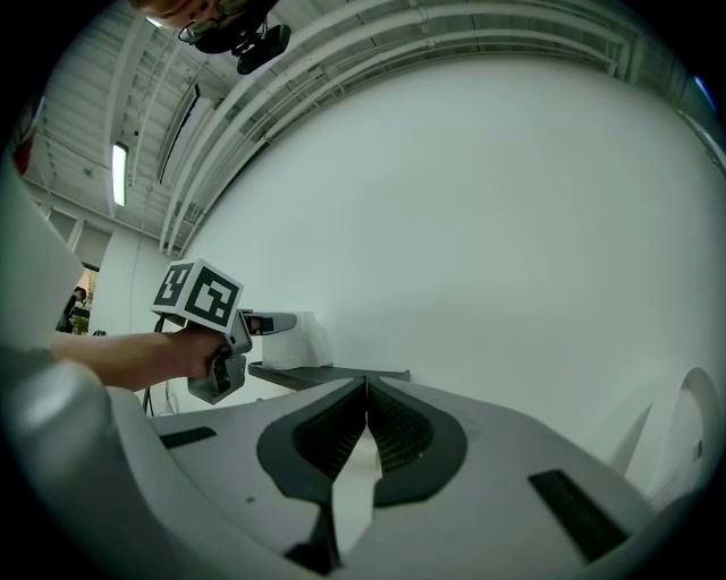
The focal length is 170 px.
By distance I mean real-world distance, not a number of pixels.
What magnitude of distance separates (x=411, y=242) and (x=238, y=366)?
1.180ft

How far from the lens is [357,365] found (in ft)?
0.969

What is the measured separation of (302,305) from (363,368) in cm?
21.0

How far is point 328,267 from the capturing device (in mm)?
388

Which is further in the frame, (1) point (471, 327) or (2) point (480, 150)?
(2) point (480, 150)

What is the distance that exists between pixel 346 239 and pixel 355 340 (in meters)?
0.224

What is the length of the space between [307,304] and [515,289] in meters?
0.404

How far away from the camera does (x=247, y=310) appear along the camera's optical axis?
22.6 centimetres

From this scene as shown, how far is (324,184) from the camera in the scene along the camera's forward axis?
0.497 meters

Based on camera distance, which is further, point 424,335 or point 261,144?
point 261,144

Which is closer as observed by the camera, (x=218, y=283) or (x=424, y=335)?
(x=218, y=283)

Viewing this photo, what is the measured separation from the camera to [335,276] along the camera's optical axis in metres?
0.371

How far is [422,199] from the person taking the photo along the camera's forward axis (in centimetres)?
32.1

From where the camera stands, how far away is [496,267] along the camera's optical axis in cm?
23.1

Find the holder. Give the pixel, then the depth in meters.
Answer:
[330, 373], 0.261 meters

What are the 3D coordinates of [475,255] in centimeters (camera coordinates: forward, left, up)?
(25.1, -18.2, 5.6)

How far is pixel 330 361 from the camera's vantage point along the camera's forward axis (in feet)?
1.043

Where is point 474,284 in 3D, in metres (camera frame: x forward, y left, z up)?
(0.242, -0.172, 0.007)
